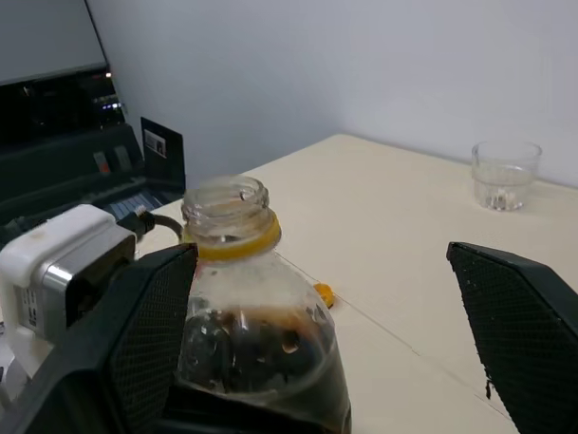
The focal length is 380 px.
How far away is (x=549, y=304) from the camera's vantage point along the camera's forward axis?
0.066 m

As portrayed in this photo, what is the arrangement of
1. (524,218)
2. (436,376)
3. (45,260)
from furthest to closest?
(524,218) > (436,376) > (45,260)

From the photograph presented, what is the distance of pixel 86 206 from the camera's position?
16.4cm

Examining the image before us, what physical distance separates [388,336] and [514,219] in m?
0.282

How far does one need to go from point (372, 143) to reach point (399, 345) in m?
0.561

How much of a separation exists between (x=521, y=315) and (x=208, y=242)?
93mm

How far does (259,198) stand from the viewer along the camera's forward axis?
0.436 feet

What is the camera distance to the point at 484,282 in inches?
3.41

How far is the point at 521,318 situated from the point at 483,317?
15 millimetres

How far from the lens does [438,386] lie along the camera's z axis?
1.059ft

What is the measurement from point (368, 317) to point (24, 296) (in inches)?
13.14

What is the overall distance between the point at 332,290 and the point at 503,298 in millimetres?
377

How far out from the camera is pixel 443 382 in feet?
1.069

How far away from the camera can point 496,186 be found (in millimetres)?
538

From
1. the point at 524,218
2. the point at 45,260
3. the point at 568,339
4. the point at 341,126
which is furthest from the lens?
the point at 341,126

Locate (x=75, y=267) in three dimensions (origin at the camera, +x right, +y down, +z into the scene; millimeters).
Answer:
(-78, 18, 134)

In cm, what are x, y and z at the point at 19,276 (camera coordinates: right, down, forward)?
(-9.5, 2.1, 13.0)

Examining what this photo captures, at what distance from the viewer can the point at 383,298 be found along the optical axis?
424 millimetres

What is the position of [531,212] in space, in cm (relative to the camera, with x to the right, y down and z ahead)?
(34.4, -0.7, 52.9)

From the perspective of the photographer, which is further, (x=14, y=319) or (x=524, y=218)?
(x=524, y=218)

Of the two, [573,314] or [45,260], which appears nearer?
[573,314]

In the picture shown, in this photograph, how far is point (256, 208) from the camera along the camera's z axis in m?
0.130

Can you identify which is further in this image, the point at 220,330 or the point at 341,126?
the point at 341,126
